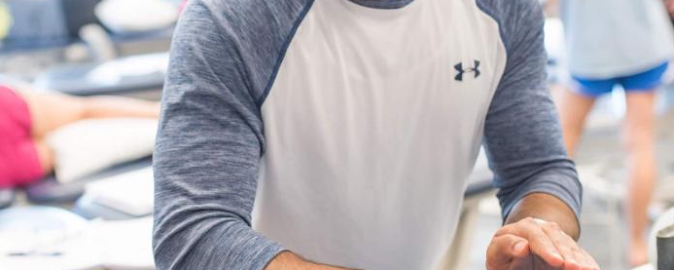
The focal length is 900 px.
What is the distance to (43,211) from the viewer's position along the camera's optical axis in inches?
74.0

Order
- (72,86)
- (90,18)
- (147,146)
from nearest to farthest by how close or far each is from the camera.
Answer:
(147,146) < (72,86) < (90,18)

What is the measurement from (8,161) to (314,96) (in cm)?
176

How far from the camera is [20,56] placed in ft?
16.3

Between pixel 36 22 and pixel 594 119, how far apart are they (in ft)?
9.90

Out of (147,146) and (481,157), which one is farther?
(147,146)

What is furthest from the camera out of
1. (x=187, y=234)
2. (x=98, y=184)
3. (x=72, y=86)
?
(x=72, y=86)

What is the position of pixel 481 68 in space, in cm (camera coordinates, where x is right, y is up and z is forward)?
(17, 8, 110)

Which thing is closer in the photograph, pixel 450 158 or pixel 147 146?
pixel 450 158

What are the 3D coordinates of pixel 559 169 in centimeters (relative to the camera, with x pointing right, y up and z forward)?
(28, -4, 115)

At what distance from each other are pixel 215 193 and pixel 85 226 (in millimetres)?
885

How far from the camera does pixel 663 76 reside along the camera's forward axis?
2.92 metres

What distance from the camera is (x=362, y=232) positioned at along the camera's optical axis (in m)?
1.09

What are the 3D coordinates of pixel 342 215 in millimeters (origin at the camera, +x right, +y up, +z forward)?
(6, -96, 1073)

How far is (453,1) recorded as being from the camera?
1.08m

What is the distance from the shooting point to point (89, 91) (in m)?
3.32

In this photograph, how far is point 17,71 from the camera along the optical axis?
5.01 metres

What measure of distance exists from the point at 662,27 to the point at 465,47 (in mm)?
1957

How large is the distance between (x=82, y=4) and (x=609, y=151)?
2.91 metres

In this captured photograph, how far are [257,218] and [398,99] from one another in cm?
23

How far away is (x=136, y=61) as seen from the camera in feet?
12.8

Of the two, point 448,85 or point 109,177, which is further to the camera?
point 109,177

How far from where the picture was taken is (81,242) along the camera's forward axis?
163 cm
